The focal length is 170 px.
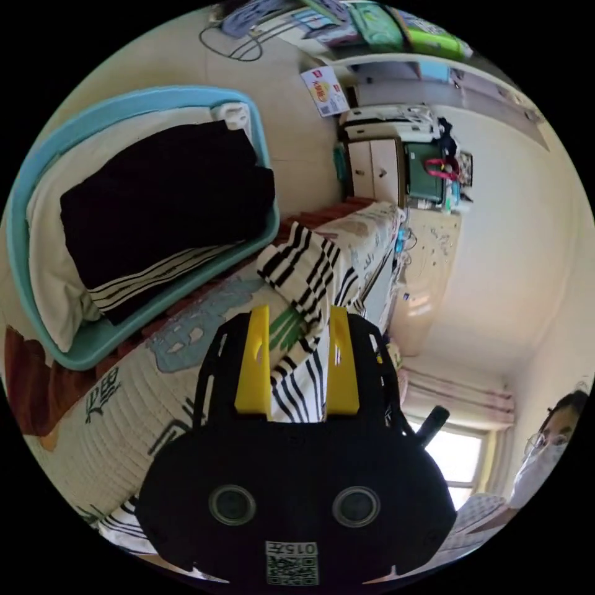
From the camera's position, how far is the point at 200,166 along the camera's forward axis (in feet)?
0.640

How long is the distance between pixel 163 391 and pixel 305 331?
0.186 meters

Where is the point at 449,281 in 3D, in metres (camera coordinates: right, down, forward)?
(1.641, -0.249, 1.493)

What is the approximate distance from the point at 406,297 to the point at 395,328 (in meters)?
0.797

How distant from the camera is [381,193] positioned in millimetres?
1020

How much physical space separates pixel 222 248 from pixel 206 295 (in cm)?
13.5

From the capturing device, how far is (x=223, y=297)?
0.782 feet

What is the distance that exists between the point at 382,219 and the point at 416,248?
3.465 feet

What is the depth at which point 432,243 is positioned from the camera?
1371 mm

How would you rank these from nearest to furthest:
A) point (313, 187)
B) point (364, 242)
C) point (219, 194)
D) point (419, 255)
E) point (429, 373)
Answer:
point (219, 194) → point (364, 242) → point (313, 187) → point (419, 255) → point (429, 373)

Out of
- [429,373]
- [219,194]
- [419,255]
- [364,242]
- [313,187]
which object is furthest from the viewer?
[429,373]

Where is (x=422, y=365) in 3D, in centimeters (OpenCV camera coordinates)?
(172.6, 88.7, 202.7)

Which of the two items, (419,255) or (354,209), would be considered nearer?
(354,209)

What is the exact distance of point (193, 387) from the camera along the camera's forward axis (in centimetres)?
14.0

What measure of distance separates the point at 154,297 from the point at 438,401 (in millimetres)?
2631

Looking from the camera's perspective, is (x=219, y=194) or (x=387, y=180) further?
(x=387, y=180)

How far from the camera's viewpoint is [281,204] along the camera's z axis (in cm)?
75.3

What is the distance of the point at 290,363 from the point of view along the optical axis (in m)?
0.200

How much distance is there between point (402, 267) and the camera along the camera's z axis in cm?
136.8

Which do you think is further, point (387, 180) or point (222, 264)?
point (387, 180)

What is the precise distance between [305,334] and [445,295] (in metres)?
2.169

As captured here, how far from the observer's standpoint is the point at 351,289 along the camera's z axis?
1.198ft

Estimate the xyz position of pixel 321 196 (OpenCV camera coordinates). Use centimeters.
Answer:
(13.6, -70.4, 100.9)
